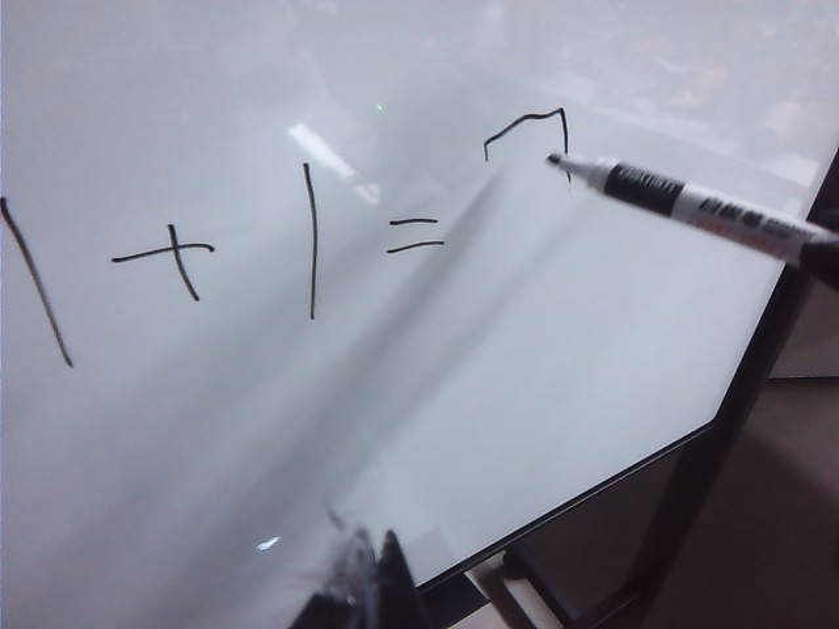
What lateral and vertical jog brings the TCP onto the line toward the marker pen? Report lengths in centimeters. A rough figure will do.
14 cm to the right, 0 cm up
